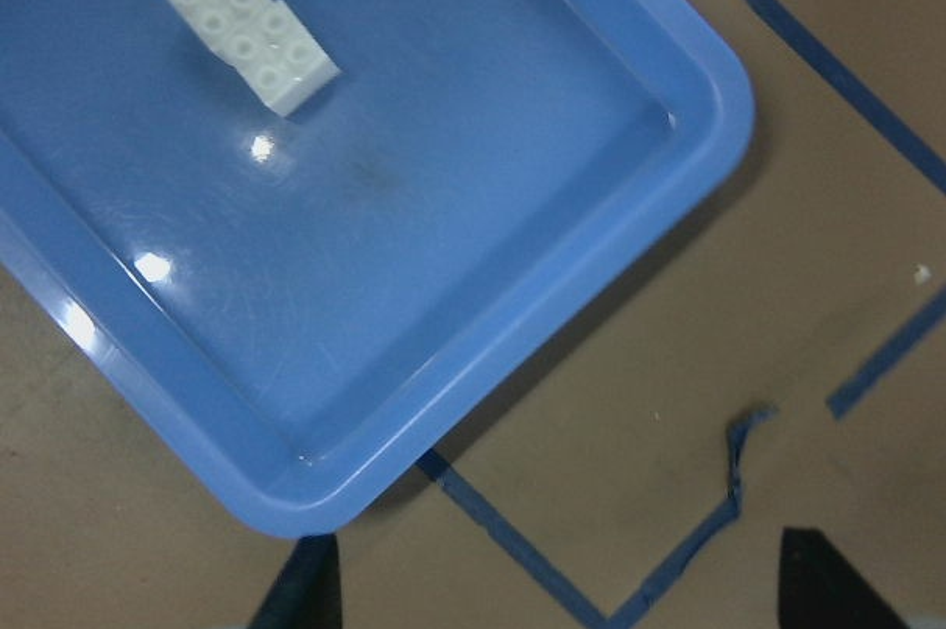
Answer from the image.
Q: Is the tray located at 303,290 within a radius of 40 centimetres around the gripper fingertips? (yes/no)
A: yes
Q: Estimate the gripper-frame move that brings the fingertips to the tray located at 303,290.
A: left 9.8 centimetres, up 4.2 centimetres, forward 15.1 centimetres
